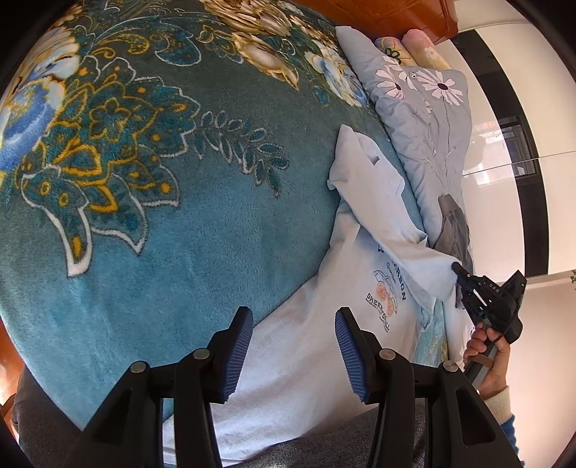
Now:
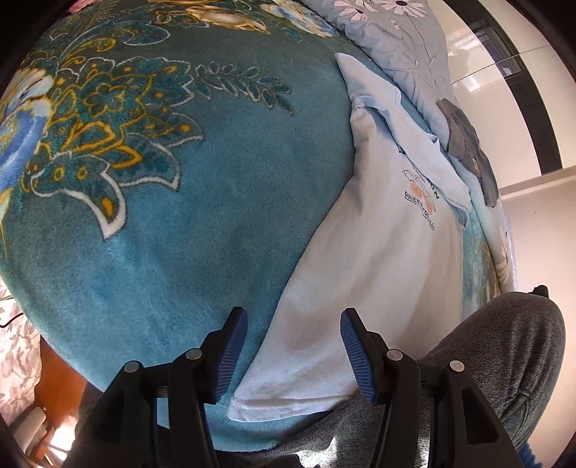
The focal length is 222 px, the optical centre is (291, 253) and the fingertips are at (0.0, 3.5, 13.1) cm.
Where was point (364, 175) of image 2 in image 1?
[323, 280]
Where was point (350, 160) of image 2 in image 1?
[320, 257]
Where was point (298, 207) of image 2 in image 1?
[247, 299]
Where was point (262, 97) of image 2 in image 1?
[255, 169]
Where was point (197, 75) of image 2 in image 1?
[201, 124]
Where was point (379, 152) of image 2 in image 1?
[351, 254]
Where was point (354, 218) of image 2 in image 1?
[297, 323]
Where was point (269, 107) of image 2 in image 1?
[257, 183]
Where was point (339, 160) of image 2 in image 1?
[307, 256]
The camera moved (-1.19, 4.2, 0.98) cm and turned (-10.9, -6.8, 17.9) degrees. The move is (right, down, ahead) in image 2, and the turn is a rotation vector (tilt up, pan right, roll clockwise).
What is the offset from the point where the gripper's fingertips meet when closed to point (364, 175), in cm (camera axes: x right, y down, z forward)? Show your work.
Match in image 1: (323, 280)
Lens distortion: too large to triangulate
Depth: about 17.1 cm
Right of the camera: about 6.1 cm
Down from the camera: about -6.5 cm
From the fingertips = (right, down, depth) - fingertips = (6.1, -6.5, 17.1) - (0.0, 3.5, 13.1) = (6.1, -10.0, 4.0) cm
Between the fingers? no
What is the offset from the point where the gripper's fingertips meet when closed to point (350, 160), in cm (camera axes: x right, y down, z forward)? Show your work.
Match in image 1: (320, 257)
Lens distortion: too large to triangulate
Depth: about 19.9 cm
Right of the camera: about 5.9 cm
Down from the camera: about -9.2 cm
From the fingertips = (right, down, depth) - fingertips = (5.9, -9.2, 19.9) - (0.0, 3.5, 13.1) = (5.9, -12.7, 6.8) cm
Between the fingers? no
